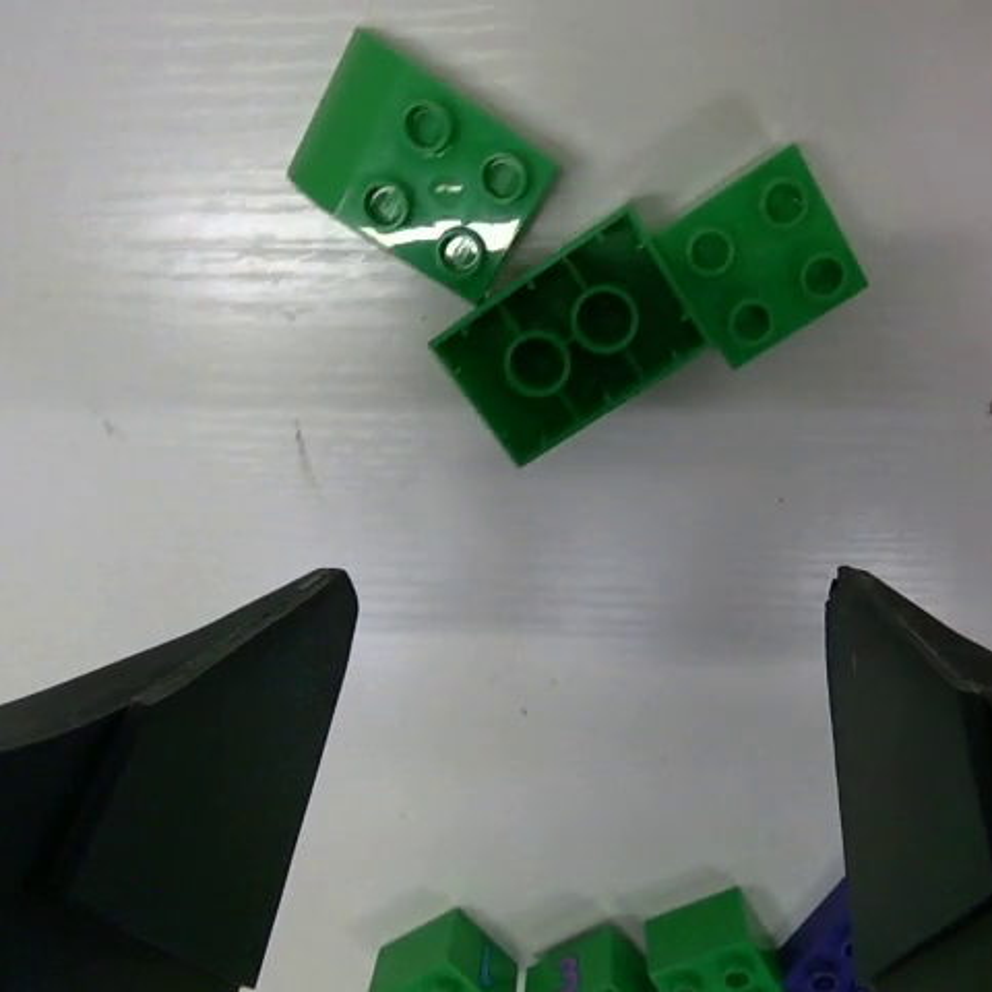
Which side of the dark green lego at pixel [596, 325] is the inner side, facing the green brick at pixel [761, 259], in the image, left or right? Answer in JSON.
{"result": "right"}
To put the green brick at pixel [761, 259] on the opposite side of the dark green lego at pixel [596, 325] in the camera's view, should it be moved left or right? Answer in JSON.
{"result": "left"}
